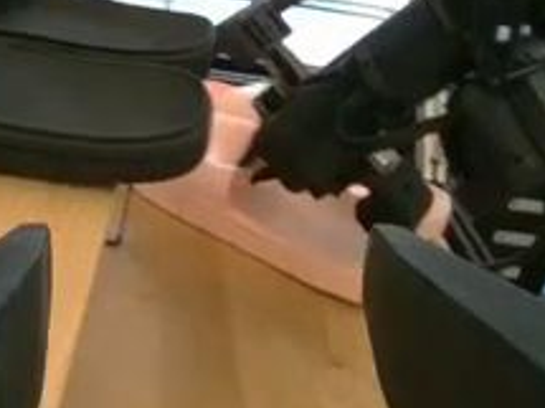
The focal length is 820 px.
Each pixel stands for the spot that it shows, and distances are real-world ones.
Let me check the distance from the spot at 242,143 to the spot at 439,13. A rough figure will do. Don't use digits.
eight inches
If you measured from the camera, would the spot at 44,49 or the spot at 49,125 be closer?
the spot at 49,125
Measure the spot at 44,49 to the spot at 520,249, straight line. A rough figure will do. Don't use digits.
twenty-six inches
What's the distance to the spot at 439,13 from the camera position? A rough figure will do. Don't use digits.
nineteen inches
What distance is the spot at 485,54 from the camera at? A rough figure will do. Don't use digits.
eighteen inches
